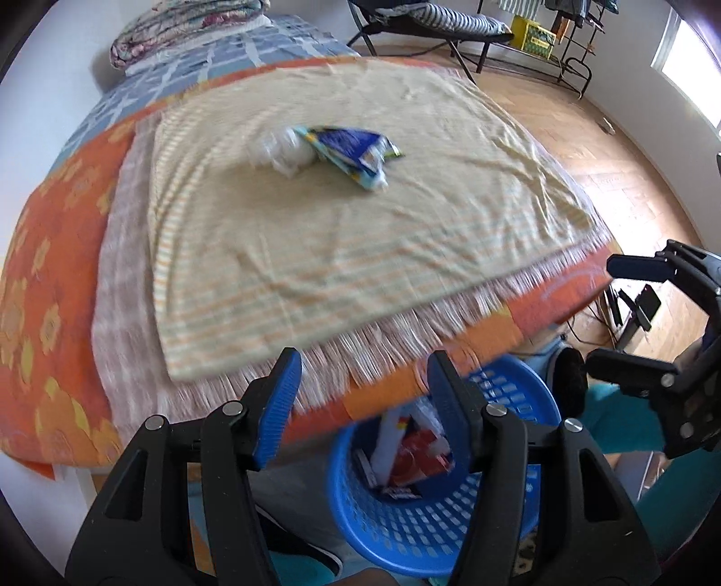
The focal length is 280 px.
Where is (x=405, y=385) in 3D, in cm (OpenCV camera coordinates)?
(3.1, 7.3, 19.0)

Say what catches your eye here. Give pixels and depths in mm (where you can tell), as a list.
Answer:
- striped yellow blanket [360, 243]: 229 mm
- blue slotted basket [432, 531]
- blue wrapper [352, 149]: 226 mm
- orange flowered cover [49, 280]
- wood floor [631, 189]

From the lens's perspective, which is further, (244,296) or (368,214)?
(368,214)

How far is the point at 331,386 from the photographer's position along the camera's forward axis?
0.186 meters

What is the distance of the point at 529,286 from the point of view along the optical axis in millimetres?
238

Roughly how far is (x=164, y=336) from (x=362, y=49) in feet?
6.319

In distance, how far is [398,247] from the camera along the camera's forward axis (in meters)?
0.231

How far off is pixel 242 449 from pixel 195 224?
0.228 metres

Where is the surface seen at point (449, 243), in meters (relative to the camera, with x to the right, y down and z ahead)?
(0.078, -0.037, 0.239)

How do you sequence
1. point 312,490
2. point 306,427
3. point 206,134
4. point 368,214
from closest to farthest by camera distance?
point 306,427
point 368,214
point 206,134
point 312,490

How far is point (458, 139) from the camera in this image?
12.62 inches

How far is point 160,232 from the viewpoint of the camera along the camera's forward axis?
0.214 meters

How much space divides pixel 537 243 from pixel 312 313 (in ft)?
0.798

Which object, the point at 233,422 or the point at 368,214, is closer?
the point at 233,422

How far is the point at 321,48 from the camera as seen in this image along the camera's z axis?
0.549 meters

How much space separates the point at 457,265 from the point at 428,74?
0.460 metres

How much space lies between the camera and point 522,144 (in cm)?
35.0

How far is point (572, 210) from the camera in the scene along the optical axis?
0.286 m
